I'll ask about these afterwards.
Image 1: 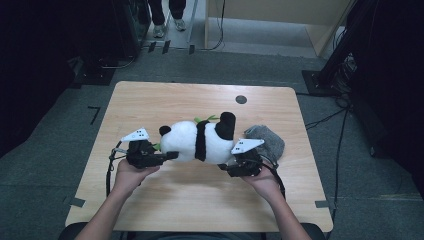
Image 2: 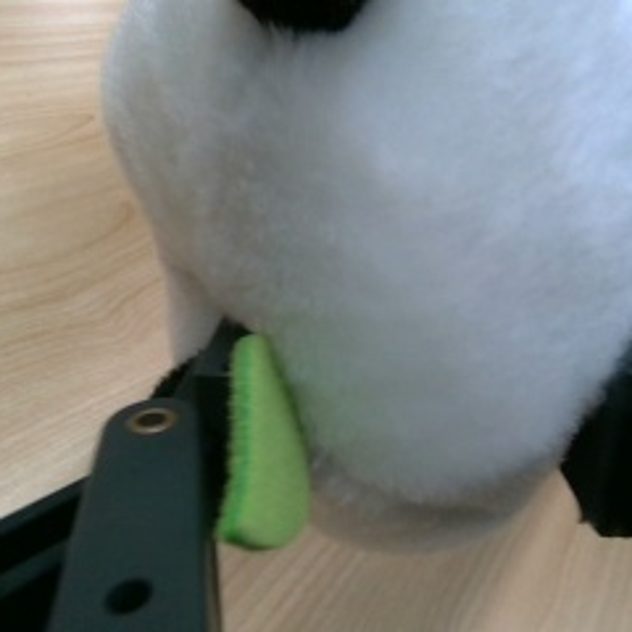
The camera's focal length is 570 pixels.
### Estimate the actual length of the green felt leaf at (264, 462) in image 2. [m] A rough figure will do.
0.03m

